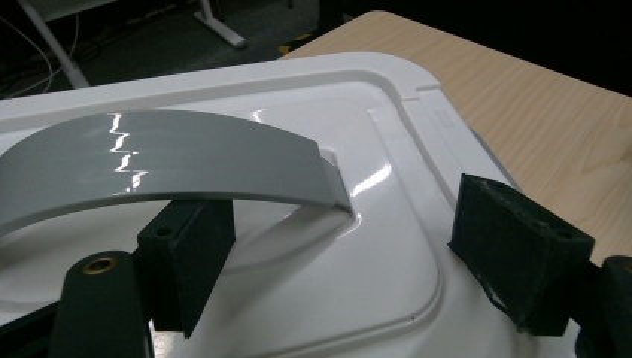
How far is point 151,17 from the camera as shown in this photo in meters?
2.009

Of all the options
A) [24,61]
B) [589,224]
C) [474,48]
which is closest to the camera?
[589,224]

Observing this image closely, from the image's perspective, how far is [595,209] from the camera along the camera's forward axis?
25.6 centimetres

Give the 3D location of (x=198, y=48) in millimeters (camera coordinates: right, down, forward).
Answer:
(-630, -703, 1732)

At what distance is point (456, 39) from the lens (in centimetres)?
43.1

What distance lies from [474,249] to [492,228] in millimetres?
12

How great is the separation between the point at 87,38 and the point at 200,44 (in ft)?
2.165

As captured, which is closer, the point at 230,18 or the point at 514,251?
the point at 514,251

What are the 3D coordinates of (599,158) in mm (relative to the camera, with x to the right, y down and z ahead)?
(256, -18, 290)

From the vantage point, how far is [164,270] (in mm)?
67

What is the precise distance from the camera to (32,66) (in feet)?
5.366

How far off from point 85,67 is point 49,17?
0.265 meters

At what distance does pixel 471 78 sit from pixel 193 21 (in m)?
2.008

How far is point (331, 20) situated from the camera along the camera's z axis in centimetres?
151.2

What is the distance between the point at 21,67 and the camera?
5.337 ft

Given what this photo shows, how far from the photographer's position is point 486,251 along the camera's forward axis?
3.51 inches

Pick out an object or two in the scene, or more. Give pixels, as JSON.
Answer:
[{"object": "lid", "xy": [313, 246]}]

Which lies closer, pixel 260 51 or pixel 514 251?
pixel 514 251
